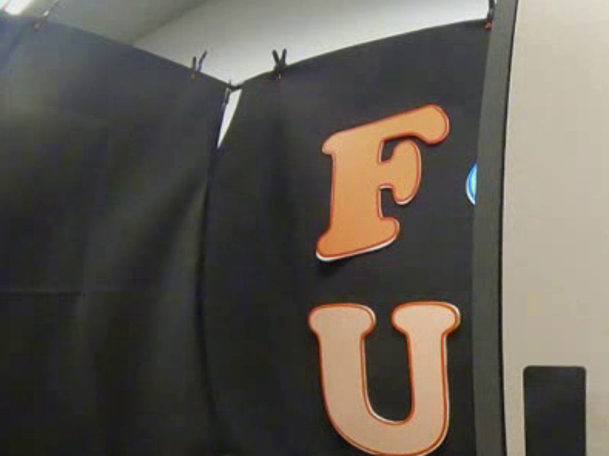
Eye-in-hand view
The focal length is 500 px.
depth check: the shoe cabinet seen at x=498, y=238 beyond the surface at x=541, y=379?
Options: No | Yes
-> Yes
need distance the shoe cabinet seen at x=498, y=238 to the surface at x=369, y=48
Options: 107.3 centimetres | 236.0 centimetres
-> 107.3 centimetres
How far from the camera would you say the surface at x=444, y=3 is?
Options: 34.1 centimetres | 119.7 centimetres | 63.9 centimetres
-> 119.7 centimetres
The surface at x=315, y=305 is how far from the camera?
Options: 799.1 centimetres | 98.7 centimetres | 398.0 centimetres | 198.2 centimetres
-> 98.7 centimetres
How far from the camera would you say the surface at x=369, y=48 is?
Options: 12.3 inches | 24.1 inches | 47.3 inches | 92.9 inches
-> 47.3 inches
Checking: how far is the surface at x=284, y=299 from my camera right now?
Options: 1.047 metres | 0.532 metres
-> 1.047 metres
